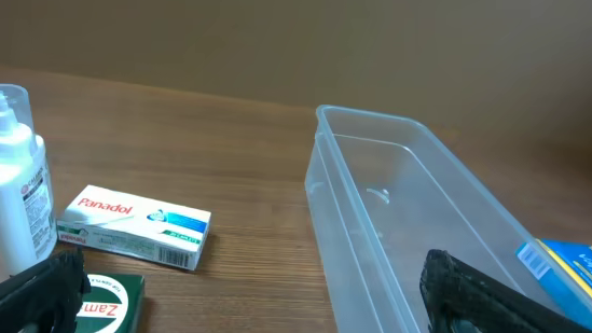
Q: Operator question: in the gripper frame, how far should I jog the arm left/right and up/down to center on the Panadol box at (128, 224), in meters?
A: The gripper should go 0.104 m to the left and 0.114 m down.
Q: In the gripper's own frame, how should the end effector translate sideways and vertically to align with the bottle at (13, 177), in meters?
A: To line the gripper up with the bottle at (13, 177) in its own frame, it should move 0.154 m to the left and 0.044 m down.
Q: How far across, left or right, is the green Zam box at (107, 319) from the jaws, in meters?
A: About 0.093 m to the left.
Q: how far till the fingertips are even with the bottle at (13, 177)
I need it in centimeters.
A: Around 11.8 cm forward.
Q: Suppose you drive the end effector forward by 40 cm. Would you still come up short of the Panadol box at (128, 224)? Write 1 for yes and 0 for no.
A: 0
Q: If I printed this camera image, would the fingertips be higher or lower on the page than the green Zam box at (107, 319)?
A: In the camera image, the fingertips appear higher than the green Zam box at (107, 319).
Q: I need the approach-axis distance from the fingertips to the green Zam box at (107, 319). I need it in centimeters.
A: 7.7 cm more.
